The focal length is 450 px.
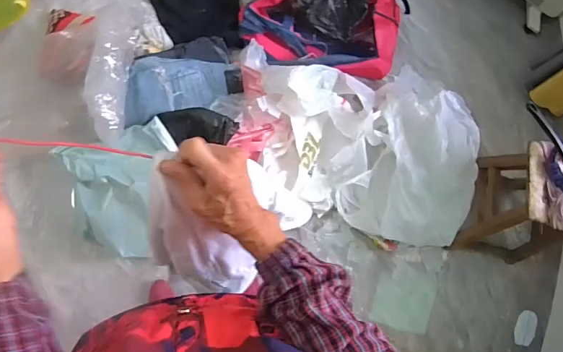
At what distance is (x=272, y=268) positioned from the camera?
0.431 meters

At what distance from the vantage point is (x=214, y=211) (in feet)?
1.385

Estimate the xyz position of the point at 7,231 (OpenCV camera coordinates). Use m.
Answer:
(-0.226, 0.044, 0.319)

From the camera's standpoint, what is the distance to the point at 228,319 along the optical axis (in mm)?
433

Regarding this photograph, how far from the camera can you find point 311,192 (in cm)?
124.0

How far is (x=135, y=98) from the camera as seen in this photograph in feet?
3.768

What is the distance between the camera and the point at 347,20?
1.365m

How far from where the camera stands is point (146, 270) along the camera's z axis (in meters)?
1.227

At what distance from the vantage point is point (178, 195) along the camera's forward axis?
16.50 inches

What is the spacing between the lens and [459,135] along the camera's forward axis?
1.188 meters
